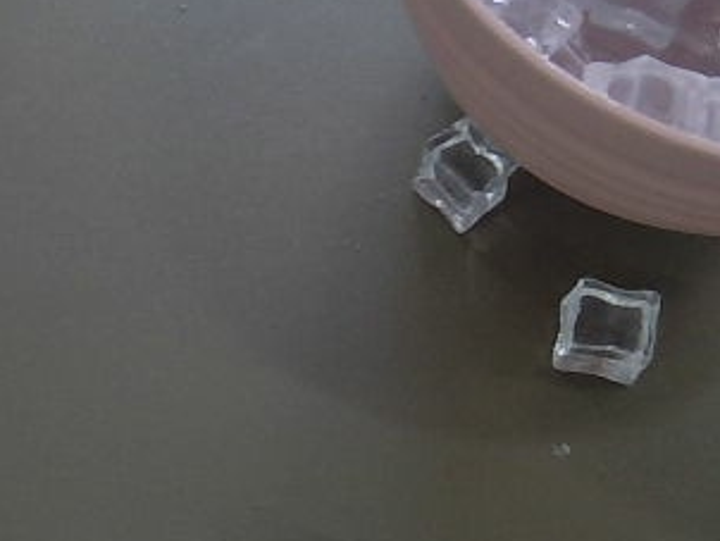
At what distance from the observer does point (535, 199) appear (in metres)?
0.35

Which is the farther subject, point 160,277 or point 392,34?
point 392,34

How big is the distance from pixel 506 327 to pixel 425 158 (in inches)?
2.37

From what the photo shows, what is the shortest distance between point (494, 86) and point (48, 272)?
145 mm

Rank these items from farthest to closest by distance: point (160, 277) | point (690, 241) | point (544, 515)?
point (690, 241) > point (160, 277) > point (544, 515)

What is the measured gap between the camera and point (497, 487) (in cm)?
30.6

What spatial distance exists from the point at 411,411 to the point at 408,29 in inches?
5.38

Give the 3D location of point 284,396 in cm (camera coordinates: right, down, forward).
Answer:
(-2.1, 3.6, 31.3)

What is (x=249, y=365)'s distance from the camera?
12.48 inches

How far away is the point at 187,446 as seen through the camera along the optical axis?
11.93 inches

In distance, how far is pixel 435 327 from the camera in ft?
1.08

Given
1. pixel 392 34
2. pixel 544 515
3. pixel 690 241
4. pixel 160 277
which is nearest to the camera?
pixel 544 515

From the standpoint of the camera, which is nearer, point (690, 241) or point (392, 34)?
point (690, 241)

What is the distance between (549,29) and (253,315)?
0.378 feet

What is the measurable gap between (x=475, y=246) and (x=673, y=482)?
0.301ft

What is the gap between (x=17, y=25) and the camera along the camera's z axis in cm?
36.7

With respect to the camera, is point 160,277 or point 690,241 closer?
point 160,277

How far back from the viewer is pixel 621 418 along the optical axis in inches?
12.61

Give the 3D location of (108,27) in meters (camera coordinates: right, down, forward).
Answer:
(-0.082, -0.079, 0.370)

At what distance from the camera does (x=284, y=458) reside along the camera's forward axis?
0.30 metres

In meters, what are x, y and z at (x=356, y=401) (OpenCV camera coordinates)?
(-0.001, 0.037, 0.315)

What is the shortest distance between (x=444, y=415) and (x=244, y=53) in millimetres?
140

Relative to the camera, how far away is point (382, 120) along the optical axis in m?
0.36
